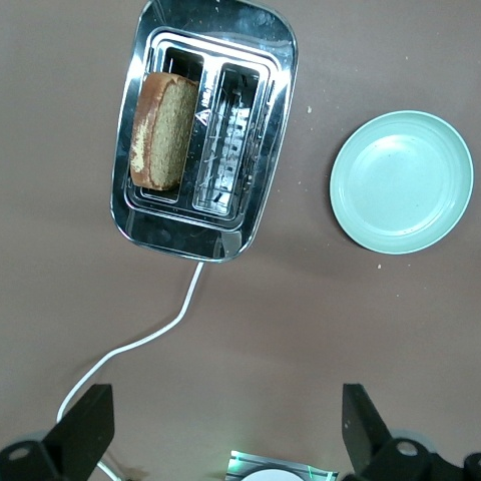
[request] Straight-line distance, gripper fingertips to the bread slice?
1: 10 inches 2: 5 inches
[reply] 1
